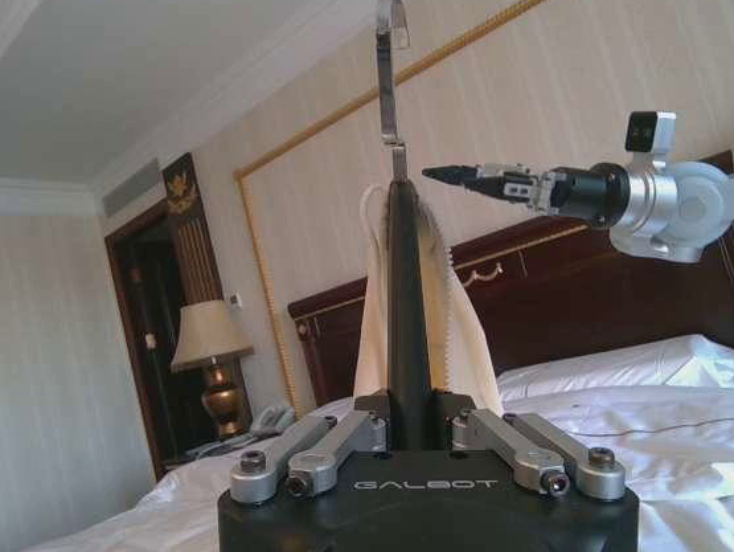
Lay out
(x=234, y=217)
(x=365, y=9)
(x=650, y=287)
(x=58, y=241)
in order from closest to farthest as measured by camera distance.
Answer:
(x=650, y=287) < (x=365, y=9) < (x=234, y=217) < (x=58, y=241)

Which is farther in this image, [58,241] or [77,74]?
[58,241]

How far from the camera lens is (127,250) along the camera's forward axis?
12.640 feet

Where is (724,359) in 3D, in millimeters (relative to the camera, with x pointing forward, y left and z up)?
(1439, -1017, -237)

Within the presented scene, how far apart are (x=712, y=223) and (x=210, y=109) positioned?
2971 millimetres

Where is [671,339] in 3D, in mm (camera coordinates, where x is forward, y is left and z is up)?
(1626, -973, -203)

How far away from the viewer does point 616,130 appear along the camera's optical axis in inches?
70.29

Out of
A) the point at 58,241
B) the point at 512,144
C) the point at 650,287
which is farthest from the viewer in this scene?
the point at 58,241

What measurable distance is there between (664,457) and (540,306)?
1155mm

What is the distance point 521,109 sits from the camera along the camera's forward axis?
77.98 inches

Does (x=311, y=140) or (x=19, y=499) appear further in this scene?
(x=19, y=499)

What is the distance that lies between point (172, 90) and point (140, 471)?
2531mm

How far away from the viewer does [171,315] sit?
3.888 meters

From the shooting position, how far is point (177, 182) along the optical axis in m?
3.264

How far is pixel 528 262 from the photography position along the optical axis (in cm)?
194.7

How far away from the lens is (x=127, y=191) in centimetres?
365.9

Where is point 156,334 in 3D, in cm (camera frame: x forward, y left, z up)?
(382.0, 152.8, -42.5)

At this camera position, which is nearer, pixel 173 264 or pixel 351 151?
pixel 351 151

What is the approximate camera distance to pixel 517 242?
6.458 feet

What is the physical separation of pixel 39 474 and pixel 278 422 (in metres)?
1.755

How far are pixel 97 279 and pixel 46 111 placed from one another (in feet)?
4.379

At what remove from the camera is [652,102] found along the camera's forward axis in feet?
5.636

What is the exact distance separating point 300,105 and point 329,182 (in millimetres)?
440
